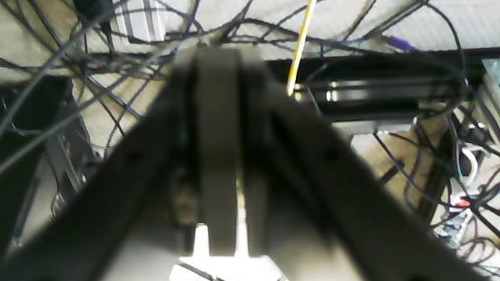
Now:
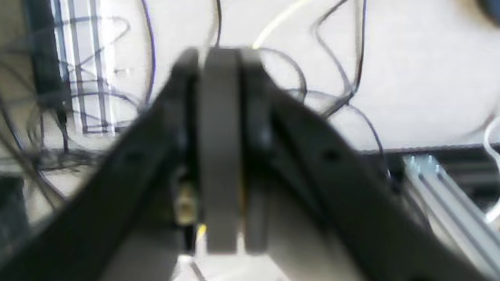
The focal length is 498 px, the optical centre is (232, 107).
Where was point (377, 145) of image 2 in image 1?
[455, 45]
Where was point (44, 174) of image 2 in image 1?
[93, 77]
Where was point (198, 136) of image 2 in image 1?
on the gripper
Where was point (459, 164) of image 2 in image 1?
out of view
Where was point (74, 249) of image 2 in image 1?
on the gripper
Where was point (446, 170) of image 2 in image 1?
out of view
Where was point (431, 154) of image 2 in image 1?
out of view
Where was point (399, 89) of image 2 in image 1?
out of view
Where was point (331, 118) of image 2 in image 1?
[407, 17]
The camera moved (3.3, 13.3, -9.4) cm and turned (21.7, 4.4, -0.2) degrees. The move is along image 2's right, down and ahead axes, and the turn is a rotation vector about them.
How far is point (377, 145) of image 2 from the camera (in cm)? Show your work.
In image 1: (455, 45)
Lens distortion: small
With the camera's turn undone = (455, 45) rotated by (-21.7, -4.4, 0.2) degrees = (415, 237)
Parallax in y = 237 - 145 = 92 px
Pixels from centre = 237 - 107 = 130 px
Depth = (focal length × move down - pixels from centre × move ahead) / parallax = (498 × 13.3 - 130 × (-9.4)) / 92 = (6623.4 - (-1222)) / 92 = 7845.4 / 92 = 85.3 cm
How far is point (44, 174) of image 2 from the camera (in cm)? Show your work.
In image 1: (93, 77)
Lens distortion: small
With the camera's turn undone = (93, 77) rotated by (-21.7, -4.4, 0.2) degrees = (42, 272)
Parallax in y = 272 - 174 = 98 px
Pixels from centre = 272 - 107 = 165 px
Depth = (focal length × move down - pixels from centre × move ahead) / parallax = (498 × 13.3 - 165 × (-9.4)) / 98 = (6623.4 - (-1551)) / 98 = 8174.4 / 98 = 83.4 cm
